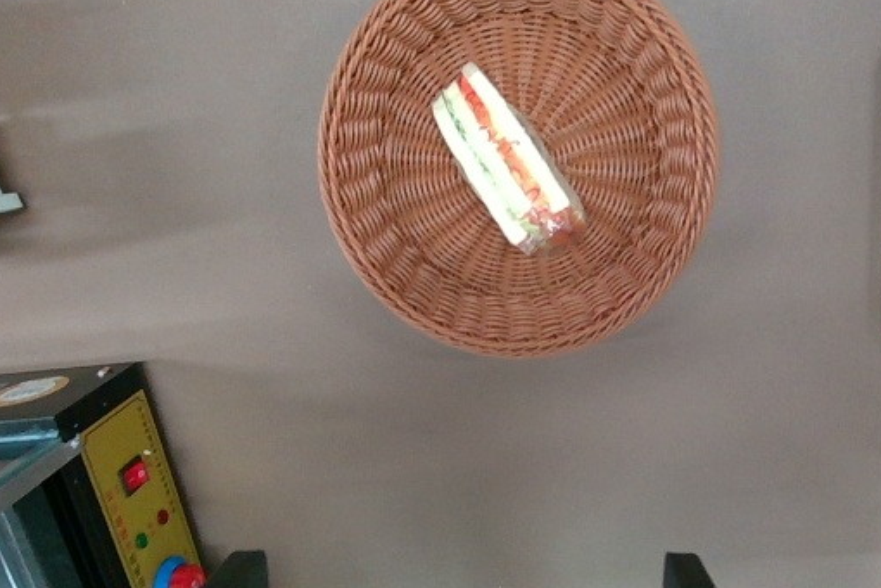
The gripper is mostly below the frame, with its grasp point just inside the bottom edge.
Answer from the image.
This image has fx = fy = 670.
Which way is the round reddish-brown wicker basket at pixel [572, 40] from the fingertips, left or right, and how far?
Right: 52 mm.
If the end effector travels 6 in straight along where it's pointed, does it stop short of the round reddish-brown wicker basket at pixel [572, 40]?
Yes.
